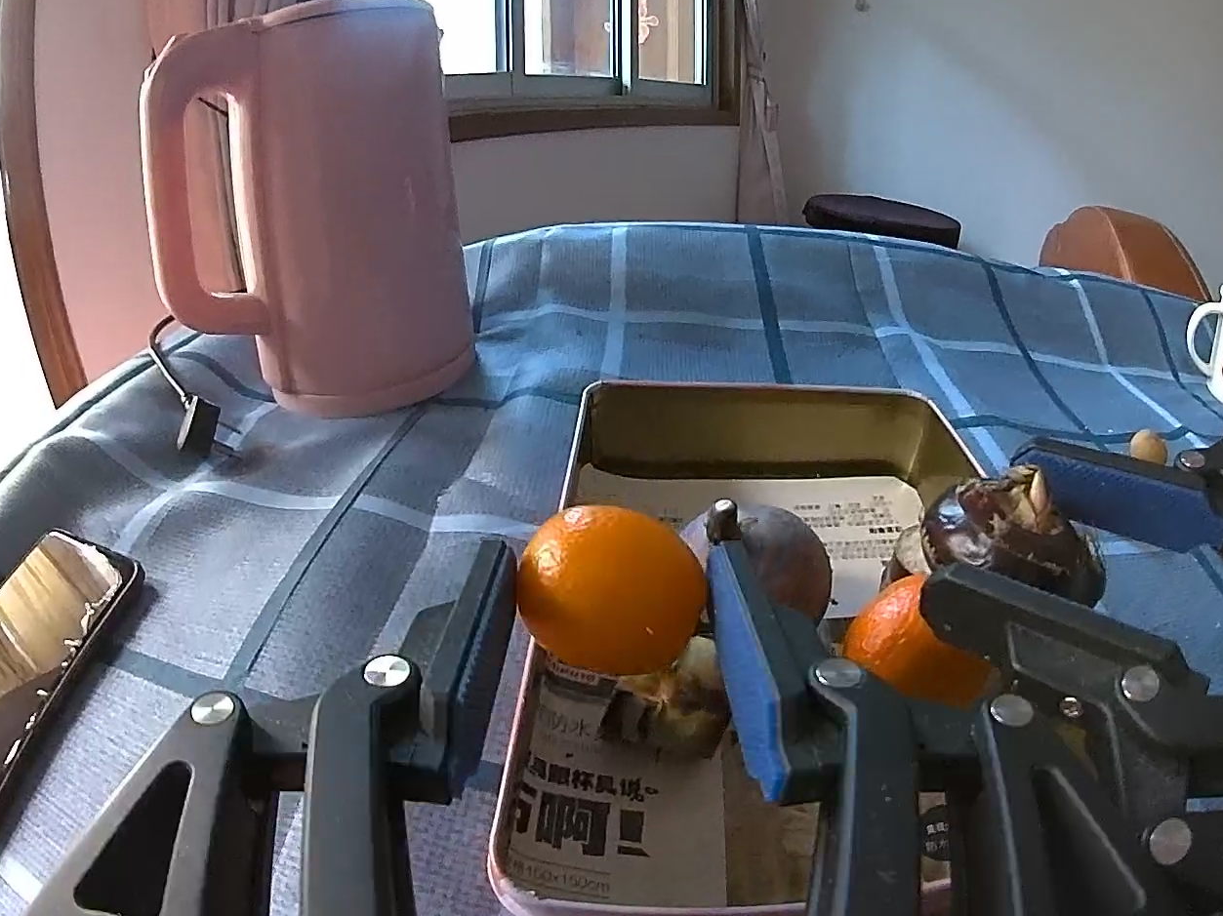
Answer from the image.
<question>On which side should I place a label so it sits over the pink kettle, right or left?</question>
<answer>left</answer>
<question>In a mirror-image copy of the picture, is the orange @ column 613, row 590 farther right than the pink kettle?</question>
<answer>no</answer>
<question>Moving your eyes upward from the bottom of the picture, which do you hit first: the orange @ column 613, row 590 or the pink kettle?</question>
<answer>the orange</answer>
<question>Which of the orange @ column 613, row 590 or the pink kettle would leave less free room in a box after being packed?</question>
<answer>the pink kettle</answer>
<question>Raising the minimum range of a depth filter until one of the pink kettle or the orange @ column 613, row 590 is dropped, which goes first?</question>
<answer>the orange</answer>
